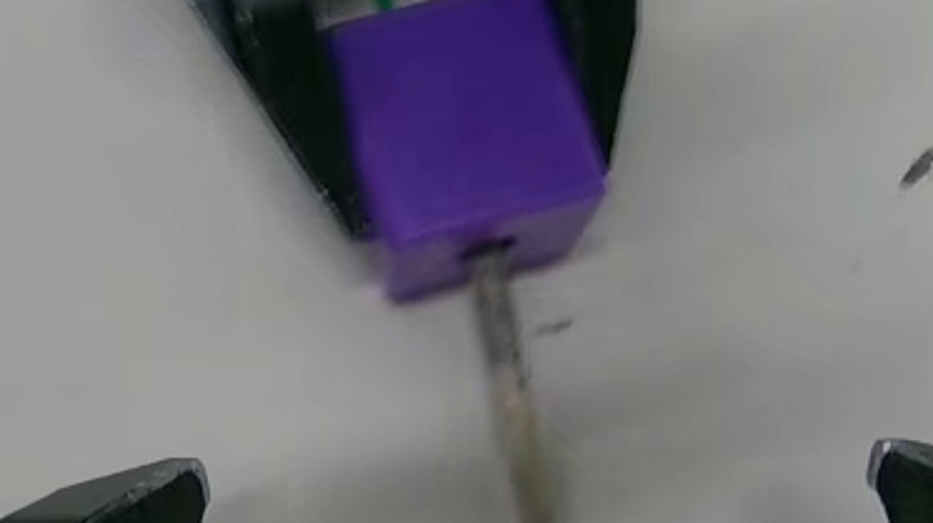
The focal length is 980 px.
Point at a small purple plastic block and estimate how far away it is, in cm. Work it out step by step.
Position in the image: (474, 141)
Edge pixels: (439, 1), (499, 242)
Apparent span = √((499 − 439)² + (242 − 1)²) = 248 px
Physical span ≈ 2.9 cm
Distance = focal length × physical span / apparent span = 980 × 2.9 / 248 = 11.5 cm
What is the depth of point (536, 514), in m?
0.132
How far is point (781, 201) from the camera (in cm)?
14.4
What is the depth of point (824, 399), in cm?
13.7
